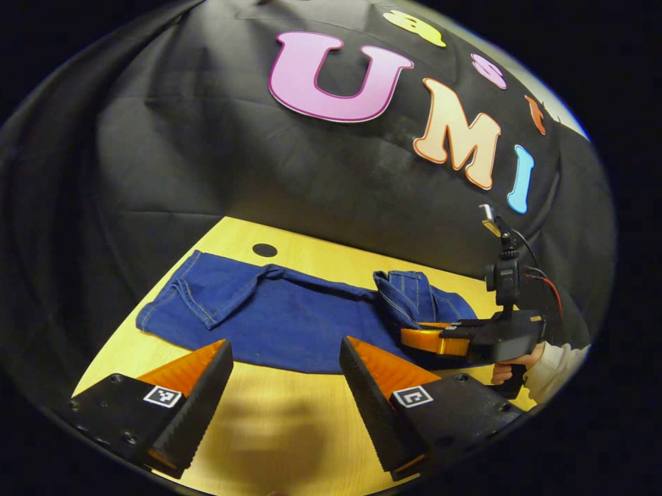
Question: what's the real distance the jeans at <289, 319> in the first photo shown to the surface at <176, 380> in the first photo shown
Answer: Approx. 22.4 cm

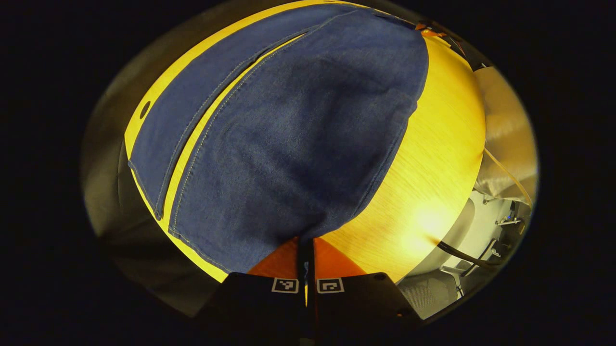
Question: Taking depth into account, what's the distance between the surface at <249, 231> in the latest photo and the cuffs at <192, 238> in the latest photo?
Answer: Approx. 8.5 cm

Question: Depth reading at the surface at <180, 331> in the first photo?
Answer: Approx. 19.8 cm

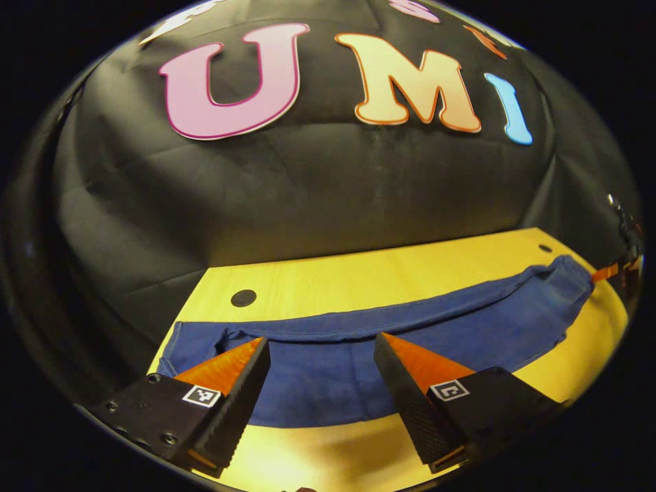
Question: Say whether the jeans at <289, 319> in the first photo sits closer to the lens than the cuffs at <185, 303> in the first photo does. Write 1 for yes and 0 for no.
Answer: 0

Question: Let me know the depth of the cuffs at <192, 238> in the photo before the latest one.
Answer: Approx. 12.6 cm

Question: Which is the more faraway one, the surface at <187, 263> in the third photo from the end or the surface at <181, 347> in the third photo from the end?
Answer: The surface at <187, 263> in the third photo from the end

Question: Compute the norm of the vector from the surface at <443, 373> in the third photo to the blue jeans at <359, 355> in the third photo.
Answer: Approx. 17.5 cm

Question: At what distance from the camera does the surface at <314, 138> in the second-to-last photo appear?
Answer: Approx. 11.3 cm

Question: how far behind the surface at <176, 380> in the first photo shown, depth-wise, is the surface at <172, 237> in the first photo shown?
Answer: Approx. 40.1 cm

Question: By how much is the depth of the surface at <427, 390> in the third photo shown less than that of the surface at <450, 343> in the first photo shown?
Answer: 15.2 cm

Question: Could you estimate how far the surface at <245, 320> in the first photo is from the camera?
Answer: Approx. 25.6 cm

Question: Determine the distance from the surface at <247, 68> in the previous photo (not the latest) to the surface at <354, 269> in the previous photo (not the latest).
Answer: Approx. 22.6 cm

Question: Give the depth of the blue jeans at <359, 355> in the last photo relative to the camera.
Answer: Approx. 23.5 cm

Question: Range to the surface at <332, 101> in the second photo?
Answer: Approx. 11.1 cm

